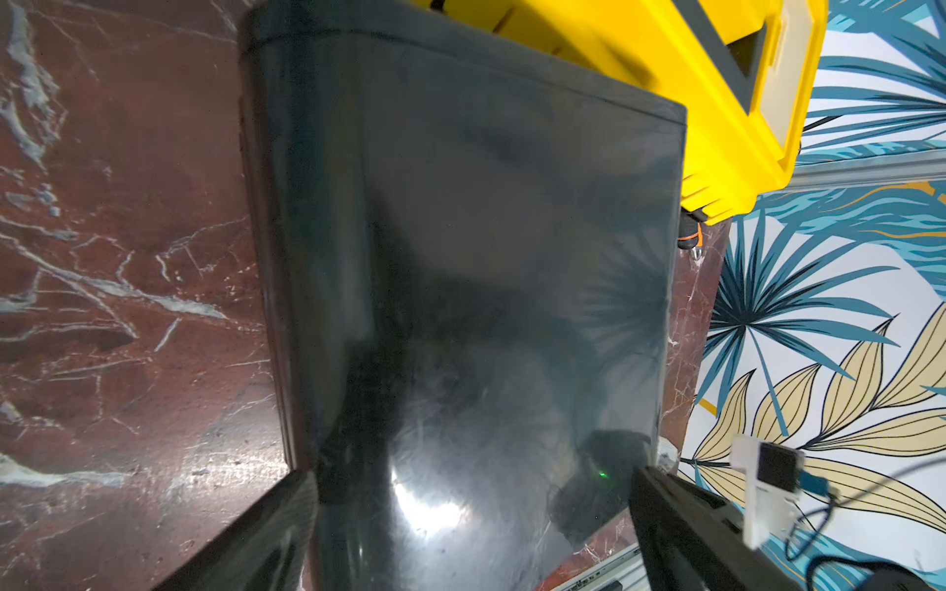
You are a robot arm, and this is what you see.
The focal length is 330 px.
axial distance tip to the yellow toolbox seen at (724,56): 6.4 inches
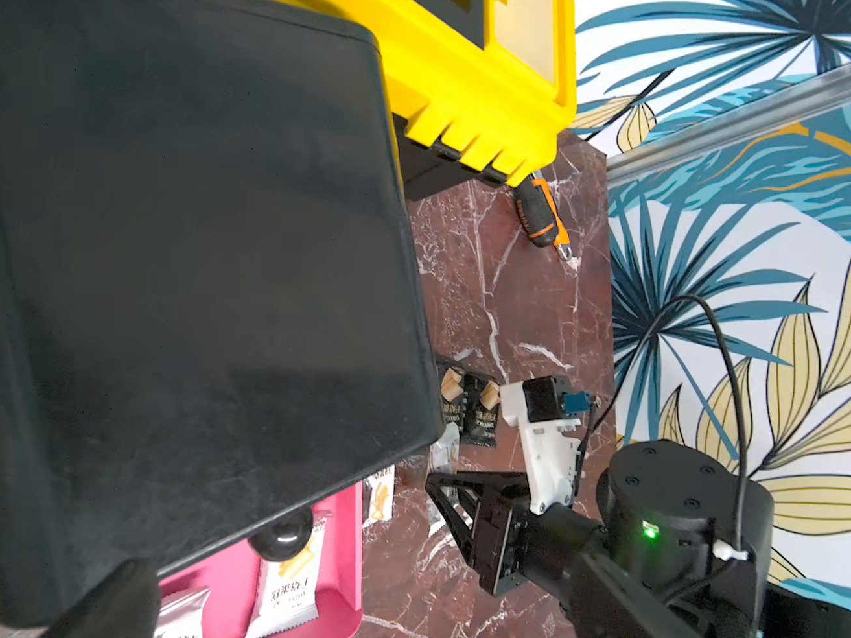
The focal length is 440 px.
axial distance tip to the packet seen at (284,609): 5.1 inches
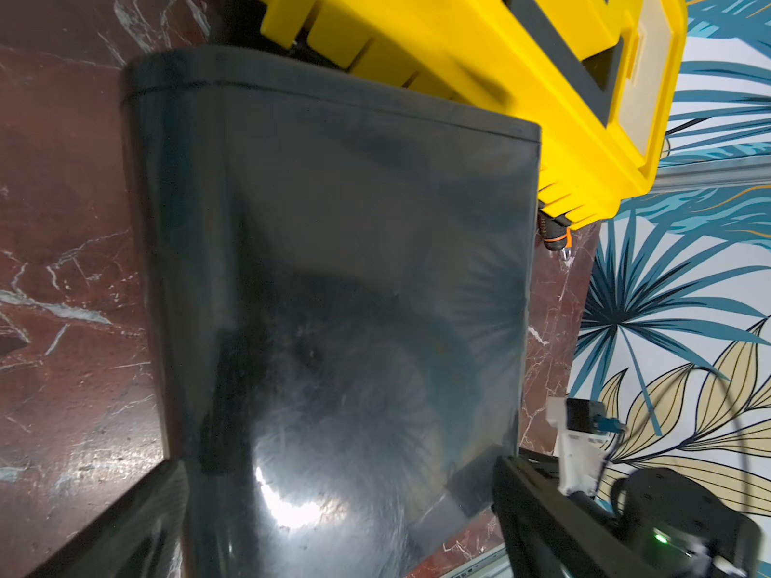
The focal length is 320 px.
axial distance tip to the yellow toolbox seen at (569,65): 6.1 inches
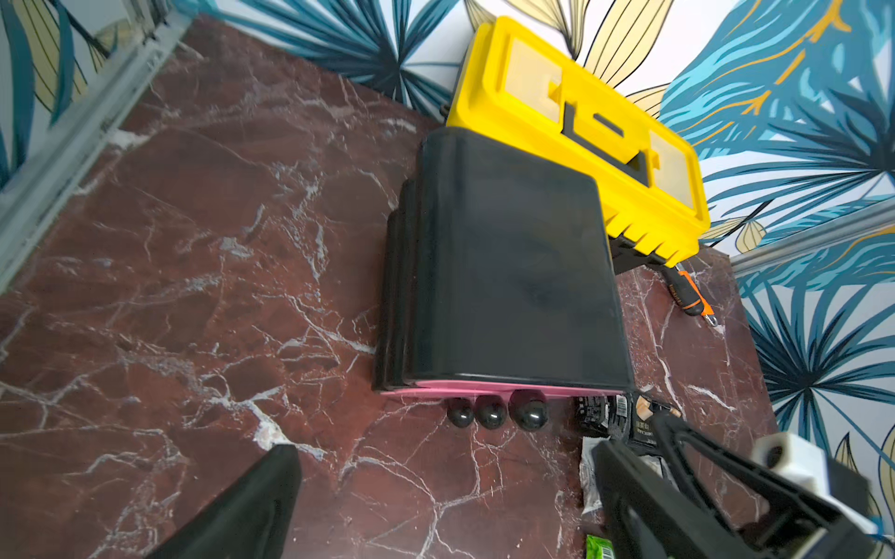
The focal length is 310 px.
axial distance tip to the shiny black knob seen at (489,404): 5.6 inches
